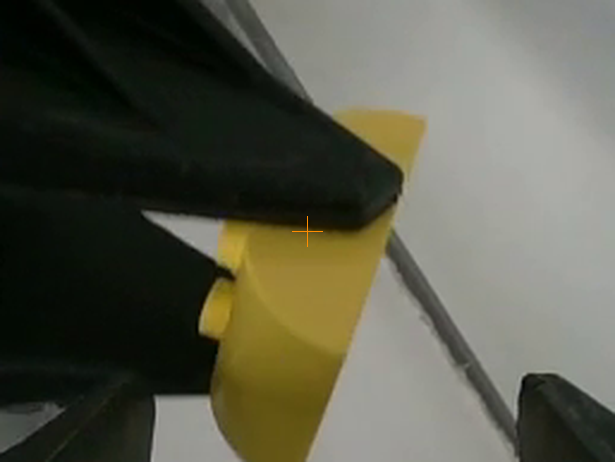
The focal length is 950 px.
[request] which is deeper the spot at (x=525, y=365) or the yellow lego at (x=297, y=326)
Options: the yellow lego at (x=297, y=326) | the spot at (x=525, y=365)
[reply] the spot at (x=525, y=365)
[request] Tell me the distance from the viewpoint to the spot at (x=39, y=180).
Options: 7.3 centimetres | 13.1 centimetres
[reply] 13.1 centimetres
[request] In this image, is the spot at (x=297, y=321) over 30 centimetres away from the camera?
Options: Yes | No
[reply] No
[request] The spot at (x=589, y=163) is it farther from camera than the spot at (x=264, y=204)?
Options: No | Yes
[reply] Yes
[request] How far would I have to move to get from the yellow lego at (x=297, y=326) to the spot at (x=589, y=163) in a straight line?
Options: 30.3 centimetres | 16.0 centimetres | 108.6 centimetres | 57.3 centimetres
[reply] 30.3 centimetres
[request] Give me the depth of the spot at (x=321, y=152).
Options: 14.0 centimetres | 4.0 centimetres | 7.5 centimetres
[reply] 14.0 centimetres
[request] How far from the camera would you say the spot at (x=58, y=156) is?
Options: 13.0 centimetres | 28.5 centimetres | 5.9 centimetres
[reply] 13.0 centimetres
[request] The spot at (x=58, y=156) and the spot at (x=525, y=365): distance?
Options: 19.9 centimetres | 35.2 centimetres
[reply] 35.2 centimetres
